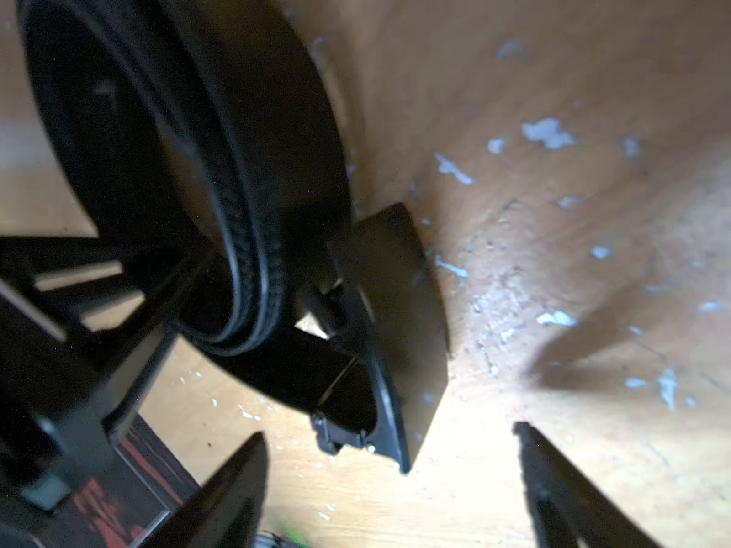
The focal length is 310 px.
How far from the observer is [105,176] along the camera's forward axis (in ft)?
0.441

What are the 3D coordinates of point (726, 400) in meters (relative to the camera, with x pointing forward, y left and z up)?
(0.073, -0.093, -0.030)

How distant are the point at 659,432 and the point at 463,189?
88 mm

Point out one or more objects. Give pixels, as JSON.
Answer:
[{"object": "belt", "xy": [247, 190]}]

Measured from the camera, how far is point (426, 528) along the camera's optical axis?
181 mm

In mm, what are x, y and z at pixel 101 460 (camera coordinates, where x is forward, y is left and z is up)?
(103, 83, -55)

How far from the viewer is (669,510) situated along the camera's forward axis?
9.4cm

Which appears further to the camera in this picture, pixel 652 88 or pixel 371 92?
pixel 371 92

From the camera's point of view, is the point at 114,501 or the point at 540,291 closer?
the point at 540,291

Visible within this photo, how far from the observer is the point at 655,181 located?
0.064 m

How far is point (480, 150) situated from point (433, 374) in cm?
6.5

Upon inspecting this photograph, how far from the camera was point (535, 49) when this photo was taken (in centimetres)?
6.6

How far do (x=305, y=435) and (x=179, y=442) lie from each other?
0.315 m

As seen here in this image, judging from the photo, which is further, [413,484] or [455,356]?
[413,484]

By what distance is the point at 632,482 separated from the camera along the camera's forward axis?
0.097 metres

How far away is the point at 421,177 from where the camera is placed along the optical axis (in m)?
0.092

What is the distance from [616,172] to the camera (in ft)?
0.220

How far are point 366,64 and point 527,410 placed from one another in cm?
11.8
